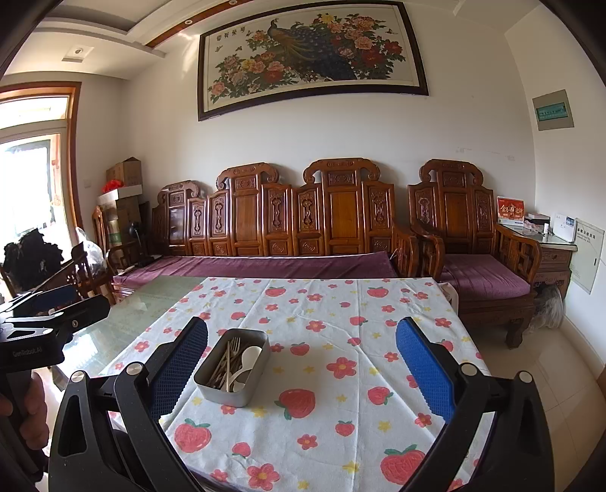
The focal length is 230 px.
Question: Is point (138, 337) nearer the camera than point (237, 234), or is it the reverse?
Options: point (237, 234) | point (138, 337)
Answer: point (138, 337)

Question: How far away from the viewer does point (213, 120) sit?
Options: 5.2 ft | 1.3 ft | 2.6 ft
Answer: 5.2 ft

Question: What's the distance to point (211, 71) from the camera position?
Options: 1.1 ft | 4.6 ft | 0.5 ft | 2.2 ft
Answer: 4.6 ft

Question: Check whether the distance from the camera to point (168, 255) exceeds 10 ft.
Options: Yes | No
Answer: No

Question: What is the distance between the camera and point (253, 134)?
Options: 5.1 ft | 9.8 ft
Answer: 5.1 ft

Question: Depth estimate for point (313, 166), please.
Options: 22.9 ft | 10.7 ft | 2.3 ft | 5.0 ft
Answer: 5.0 ft

